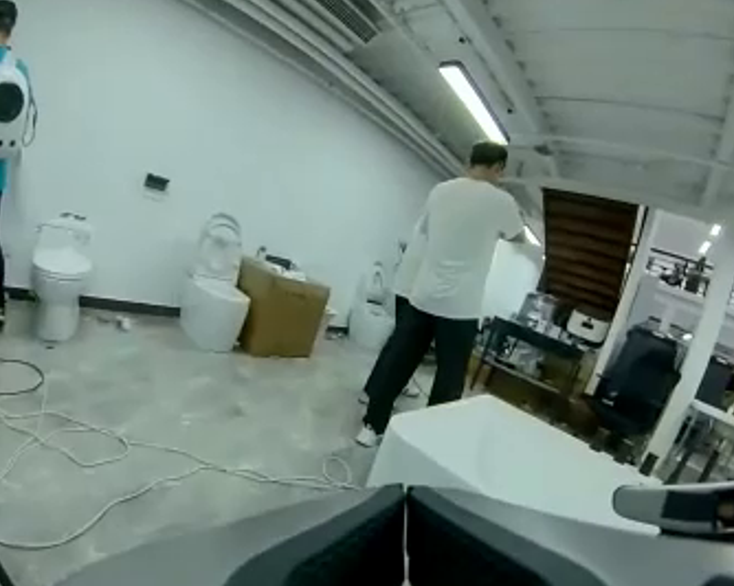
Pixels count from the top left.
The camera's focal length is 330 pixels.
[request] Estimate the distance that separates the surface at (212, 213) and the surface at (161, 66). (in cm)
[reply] 129.4 centimeters
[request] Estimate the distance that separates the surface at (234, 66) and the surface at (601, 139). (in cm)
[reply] 355.3 centimeters
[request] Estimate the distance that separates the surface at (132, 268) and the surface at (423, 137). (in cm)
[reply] 327.3 centimeters
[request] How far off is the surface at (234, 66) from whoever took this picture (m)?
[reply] 2.561 meters
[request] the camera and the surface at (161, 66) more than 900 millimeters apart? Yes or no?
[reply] yes
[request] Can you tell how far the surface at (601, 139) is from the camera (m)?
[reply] 2.802 meters
